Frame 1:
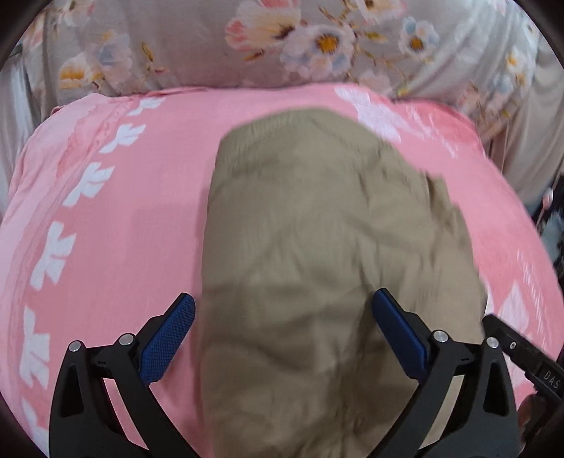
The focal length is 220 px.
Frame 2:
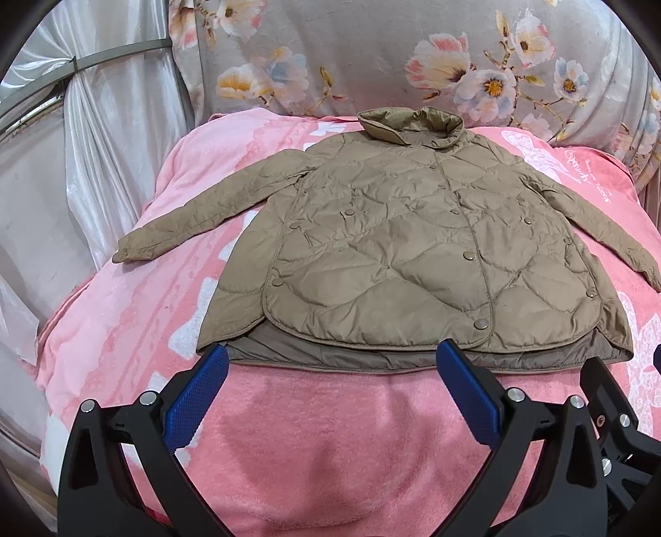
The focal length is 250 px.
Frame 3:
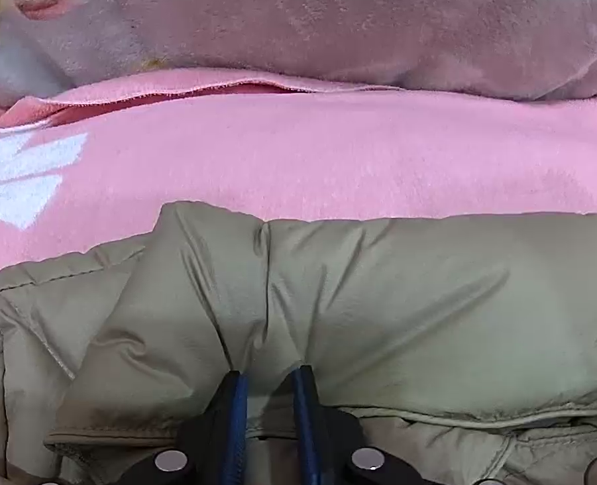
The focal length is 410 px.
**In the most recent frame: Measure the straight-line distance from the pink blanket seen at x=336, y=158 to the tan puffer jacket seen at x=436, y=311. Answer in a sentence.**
The tan puffer jacket seen at x=436, y=311 lies at a distance from the pink blanket seen at x=336, y=158 of about 9.9 cm.

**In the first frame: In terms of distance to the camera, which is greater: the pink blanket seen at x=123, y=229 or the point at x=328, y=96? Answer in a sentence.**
Of the pink blanket seen at x=123, y=229 and the point at x=328, y=96, the one farther from the camera is the point at x=328, y=96.

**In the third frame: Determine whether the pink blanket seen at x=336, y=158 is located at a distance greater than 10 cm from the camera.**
yes

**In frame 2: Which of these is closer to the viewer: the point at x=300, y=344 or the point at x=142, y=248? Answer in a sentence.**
Of the point at x=300, y=344 and the point at x=142, y=248, the shallower in depth is the point at x=300, y=344.

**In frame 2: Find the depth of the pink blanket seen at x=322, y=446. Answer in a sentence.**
The z-distance from the camera to the pink blanket seen at x=322, y=446 is 16.6 cm.

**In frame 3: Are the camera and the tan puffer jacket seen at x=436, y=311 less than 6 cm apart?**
no

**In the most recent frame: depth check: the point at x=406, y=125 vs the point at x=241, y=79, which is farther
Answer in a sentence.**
Between the point at x=406, y=125 and the point at x=241, y=79, the object deeper in the scene is the point at x=241, y=79.

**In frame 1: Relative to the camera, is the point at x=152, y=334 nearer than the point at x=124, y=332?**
yes

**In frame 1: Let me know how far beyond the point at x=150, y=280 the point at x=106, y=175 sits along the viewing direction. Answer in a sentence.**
The camera's distance to the point at x=106, y=175 is greater than its distance to the point at x=150, y=280 by 9.5 cm.

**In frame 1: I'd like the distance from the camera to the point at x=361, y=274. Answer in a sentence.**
The camera sees the point at x=361, y=274 at a depth of 10.7 cm.

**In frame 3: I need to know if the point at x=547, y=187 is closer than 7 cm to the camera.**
no

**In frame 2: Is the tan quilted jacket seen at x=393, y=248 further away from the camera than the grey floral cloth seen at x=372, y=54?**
no

